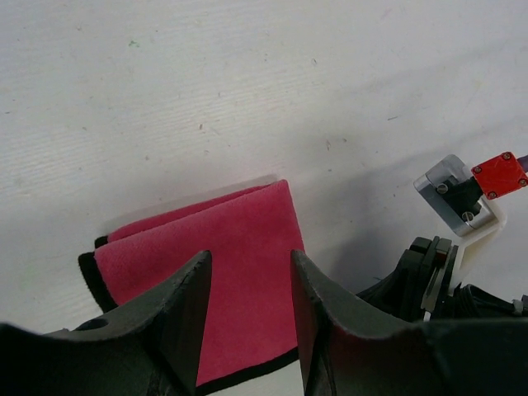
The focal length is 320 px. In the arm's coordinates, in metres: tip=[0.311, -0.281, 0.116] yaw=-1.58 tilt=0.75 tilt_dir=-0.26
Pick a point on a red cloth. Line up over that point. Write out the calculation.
Red cloth: at (248, 227)
Going straight down, the gripper lands at: (230, 221)
Gap right in the picture ≈ 0.014 m
Gap up in the picture ≈ -0.006 m
Picture right, in the arm's axes = (cos(yaw), sin(yaw)) = (cos(-1.58), sin(-1.58)) = (-0.009, -1.000)
Picture up, in the arm's axes = (-sin(yaw), cos(yaw)) = (1.000, -0.009)
Move = gap right * picture right + gap up * picture up = 0.014 * (-0.009, -1.000) + (-0.006) * (1.000, -0.009) = (-0.006, -0.014) m
New position = tip + move = (0.311, -0.281) + (-0.006, -0.014) = (0.305, -0.295) m
Distance to move = sqrt((-0.006)^2 + (-0.014)^2) = 0.015 m
Lined up before moving (within 0.02 m)? 0.015 < 0.02, so yes
